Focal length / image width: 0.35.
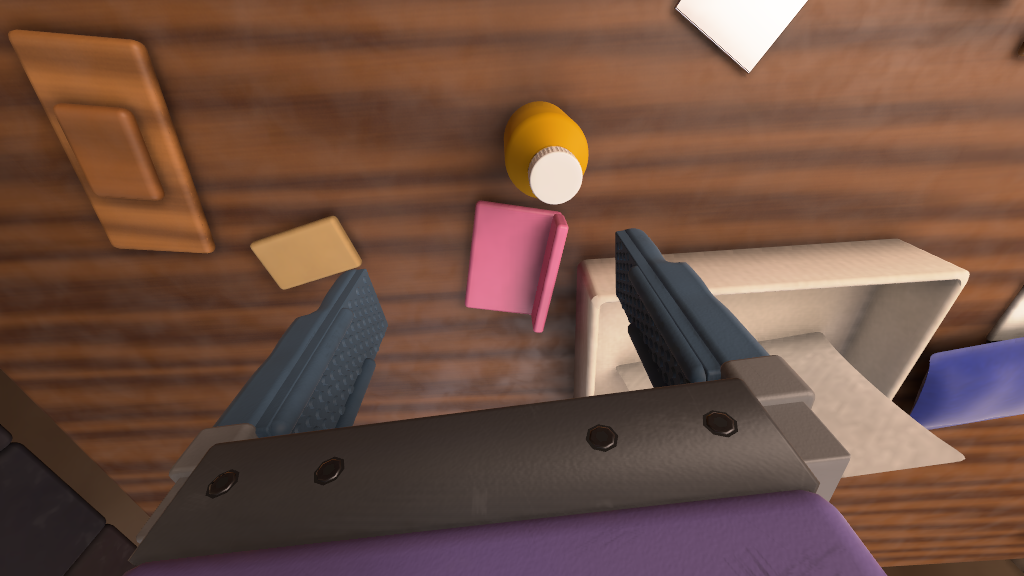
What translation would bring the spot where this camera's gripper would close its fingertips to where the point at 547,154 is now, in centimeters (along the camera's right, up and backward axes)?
(2.9, 7.9, -8.3)

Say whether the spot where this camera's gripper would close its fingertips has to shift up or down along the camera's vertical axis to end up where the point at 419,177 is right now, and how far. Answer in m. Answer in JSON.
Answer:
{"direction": "up", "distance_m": 0.106}

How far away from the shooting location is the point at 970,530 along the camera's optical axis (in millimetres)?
772

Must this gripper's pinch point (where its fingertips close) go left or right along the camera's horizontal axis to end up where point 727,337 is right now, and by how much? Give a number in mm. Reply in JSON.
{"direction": "right", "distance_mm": 55}

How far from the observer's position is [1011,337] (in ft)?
1.638

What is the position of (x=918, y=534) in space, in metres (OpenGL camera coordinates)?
(0.815, -0.494, -0.774)

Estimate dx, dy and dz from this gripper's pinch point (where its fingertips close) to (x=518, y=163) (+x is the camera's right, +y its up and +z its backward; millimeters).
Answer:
(12, 87, -125)

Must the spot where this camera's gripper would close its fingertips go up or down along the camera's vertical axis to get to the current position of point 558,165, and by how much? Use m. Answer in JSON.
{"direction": "up", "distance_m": 0.073}

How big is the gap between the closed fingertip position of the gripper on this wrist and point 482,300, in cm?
29.4

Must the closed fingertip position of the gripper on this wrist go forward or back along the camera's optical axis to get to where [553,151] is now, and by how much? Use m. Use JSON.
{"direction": "forward", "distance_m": 0.084}

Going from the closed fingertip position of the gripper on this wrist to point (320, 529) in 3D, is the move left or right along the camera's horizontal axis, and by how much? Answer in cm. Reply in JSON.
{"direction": "left", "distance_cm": 2.0}

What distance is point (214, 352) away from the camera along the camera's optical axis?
0.486 metres

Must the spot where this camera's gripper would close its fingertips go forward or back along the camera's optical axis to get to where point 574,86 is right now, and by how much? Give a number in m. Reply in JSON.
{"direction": "forward", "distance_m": 0.189}

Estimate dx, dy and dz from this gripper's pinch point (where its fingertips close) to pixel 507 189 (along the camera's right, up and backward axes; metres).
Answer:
(0.002, 0.096, -0.236)

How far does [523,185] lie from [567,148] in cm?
4.3

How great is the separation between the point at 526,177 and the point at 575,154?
38 mm

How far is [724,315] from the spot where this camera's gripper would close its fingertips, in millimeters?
84

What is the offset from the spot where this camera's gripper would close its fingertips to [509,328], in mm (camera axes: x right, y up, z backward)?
(4, -53, -326)

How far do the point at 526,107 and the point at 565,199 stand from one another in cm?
12.2

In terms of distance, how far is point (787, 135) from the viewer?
1.212 feet
